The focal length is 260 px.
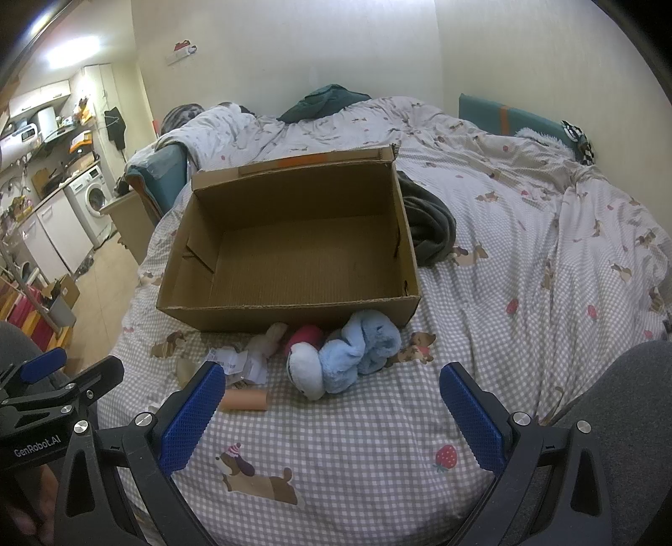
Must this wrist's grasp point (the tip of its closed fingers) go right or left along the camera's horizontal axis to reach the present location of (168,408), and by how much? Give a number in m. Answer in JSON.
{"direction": "left", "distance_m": 0.059}

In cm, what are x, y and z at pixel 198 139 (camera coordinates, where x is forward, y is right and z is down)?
(69.9, -47.7, -53.2)

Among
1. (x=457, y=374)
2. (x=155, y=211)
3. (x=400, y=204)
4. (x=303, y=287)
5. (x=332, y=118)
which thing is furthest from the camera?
(x=332, y=118)

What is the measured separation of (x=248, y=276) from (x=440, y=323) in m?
0.268

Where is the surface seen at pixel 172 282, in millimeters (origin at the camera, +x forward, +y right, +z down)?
(274, -200, -11)

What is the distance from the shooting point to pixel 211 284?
1.200 feet

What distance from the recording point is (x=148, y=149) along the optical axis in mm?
690

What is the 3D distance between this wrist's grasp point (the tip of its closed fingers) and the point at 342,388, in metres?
0.110

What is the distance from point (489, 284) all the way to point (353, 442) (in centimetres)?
27.7

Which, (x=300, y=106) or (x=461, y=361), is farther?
(x=300, y=106)

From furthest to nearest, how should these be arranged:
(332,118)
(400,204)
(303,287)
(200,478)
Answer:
(332,118)
(303,287)
(400,204)
(200,478)

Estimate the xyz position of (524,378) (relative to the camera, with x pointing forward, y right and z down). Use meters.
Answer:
(0.200, 0.195, 0.089)

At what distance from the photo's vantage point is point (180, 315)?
0.858 ft

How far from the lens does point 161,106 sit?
3.786ft

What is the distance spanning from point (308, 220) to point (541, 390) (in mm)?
387

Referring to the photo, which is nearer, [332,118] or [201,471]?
[201,471]

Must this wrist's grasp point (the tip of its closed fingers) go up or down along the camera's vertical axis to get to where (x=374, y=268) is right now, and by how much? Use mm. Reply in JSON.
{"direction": "up", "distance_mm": 67}

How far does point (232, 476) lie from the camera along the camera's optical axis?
0.181 metres

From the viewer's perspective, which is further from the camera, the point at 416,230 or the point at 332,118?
the point at 332,118

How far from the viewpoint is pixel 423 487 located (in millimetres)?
163

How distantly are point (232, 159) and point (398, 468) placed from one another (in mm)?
978

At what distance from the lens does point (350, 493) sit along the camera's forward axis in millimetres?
165

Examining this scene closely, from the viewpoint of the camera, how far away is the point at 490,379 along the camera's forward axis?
21.8 centimetres

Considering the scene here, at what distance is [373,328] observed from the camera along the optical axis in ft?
0.759

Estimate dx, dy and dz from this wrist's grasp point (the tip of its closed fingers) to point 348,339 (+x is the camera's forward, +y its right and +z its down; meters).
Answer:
(0.099, 0.012, 0.007)

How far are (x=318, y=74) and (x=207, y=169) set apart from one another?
1.157m

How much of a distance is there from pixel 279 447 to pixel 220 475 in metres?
0.071
